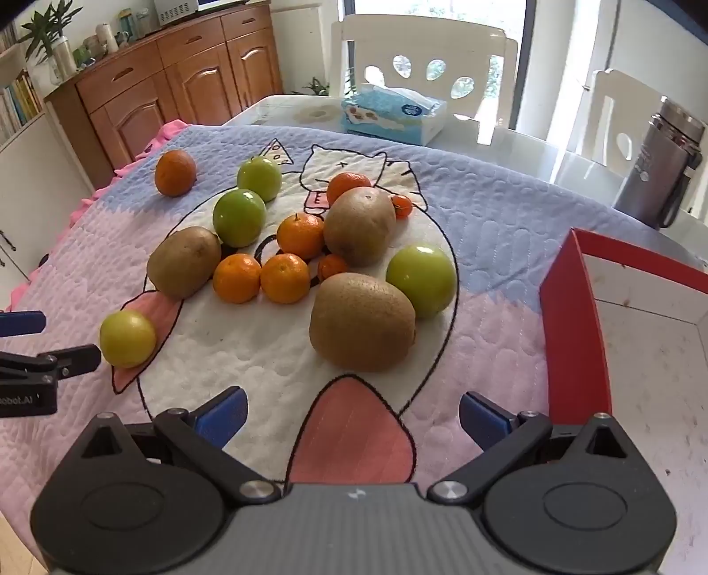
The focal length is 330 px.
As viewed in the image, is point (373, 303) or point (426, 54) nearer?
point (373, 303)

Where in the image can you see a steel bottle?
(659, 164)

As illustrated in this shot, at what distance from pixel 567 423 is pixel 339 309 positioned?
0.149 metres

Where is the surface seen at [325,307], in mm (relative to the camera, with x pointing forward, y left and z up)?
(188, 17, 4)

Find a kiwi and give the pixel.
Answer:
(363, 321)

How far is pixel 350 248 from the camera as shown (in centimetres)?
23.6

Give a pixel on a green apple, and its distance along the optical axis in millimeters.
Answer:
[421,281], 204 millimeters

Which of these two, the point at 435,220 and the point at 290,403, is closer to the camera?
the point at 290,403

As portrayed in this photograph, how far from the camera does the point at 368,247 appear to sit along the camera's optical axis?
0.772ft

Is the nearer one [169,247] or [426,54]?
[169,247]

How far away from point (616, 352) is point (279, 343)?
258 mm

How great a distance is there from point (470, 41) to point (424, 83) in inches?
5.12

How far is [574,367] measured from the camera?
0.522ft

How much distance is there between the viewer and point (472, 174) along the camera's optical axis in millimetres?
312

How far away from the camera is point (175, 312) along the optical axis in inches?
9.48

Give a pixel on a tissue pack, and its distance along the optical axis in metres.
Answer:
[392,115], 0.382 metres

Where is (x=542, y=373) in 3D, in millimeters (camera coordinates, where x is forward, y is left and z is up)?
(197, -128, -41)

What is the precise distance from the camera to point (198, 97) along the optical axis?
1079 mm

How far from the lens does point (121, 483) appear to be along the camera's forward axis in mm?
48

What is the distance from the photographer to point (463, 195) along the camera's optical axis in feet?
0.982

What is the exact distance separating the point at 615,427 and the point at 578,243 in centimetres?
15.1
